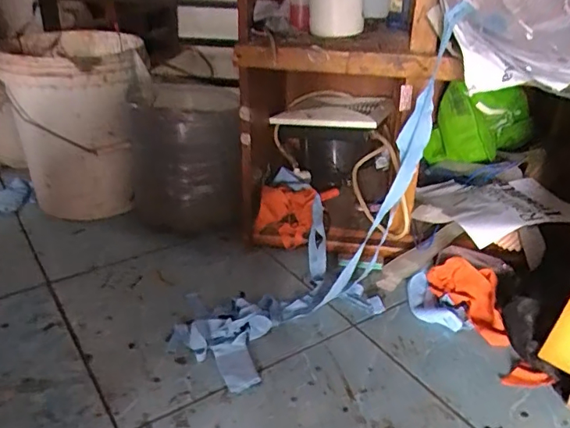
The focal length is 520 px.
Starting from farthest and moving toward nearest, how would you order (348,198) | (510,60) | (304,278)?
1. (348,198)
2. (304,278)
3. (510,60)

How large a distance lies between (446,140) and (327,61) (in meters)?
0.44

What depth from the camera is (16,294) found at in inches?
36.69

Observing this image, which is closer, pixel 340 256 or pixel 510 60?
pixel 510 60

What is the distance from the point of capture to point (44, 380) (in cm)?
75.7

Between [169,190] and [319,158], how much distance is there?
0.35 meters

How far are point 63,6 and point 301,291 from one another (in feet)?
4.03

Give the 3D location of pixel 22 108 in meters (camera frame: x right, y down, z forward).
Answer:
(-0.519, -0.209, 1.026)

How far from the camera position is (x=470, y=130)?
3.847 ft

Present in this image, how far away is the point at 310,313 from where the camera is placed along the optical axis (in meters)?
0.90

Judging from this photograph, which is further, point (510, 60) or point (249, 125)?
point (249, 125)

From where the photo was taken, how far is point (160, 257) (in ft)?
3.44

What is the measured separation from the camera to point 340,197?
1.17 metres

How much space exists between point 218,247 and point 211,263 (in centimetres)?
3.7

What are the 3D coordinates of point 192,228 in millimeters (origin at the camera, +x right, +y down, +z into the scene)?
(-190, 30, 1063)

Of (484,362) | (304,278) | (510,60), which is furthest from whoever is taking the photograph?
(304,278)

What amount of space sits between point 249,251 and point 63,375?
407mm

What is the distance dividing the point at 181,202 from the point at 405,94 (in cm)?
48.4

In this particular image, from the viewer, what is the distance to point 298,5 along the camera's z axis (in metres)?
0.91

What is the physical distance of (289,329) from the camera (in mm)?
867

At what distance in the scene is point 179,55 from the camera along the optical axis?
1936 millimetres

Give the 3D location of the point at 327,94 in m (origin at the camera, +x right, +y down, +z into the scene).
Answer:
(0.106, -0.298, 1.289)
